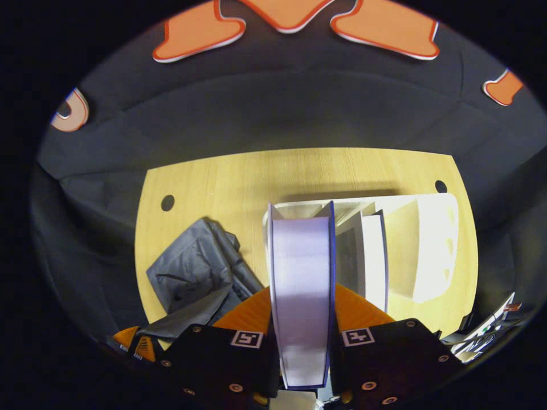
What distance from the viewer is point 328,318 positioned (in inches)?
3.30

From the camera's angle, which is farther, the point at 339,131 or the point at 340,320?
the point at 339,131

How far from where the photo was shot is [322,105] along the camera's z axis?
0.280 metres

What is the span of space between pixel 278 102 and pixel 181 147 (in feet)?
0.971

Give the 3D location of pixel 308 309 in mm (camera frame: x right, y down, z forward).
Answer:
(18, 68, 87)

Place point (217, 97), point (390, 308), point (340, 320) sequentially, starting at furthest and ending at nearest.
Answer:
point (390, 308), point (217, 97), point (340, 320)

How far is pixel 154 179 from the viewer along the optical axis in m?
0.541

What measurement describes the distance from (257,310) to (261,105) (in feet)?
1.095

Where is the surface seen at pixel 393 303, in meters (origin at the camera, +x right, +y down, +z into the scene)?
(0.291, 0.282, 0.320)

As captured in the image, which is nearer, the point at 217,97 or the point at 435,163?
the point at 217,97

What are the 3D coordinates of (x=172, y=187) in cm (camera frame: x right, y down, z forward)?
(-32.5, -6.6, 51.8)

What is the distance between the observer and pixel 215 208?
0.474m

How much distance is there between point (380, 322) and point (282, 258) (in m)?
0.070

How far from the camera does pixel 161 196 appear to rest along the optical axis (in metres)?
0.514

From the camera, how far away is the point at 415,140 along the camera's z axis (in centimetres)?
37.7

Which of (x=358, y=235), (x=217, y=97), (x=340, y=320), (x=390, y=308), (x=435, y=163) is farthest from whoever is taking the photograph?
(x=435, y=163)

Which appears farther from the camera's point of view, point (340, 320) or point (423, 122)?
point (423, 122)

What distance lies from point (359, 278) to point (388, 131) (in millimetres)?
398

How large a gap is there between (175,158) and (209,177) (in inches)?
5.72

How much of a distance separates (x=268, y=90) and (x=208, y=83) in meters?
0.099

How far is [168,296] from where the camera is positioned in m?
0.341

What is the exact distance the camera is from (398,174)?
0.434 m

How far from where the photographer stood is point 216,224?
1.449 ft
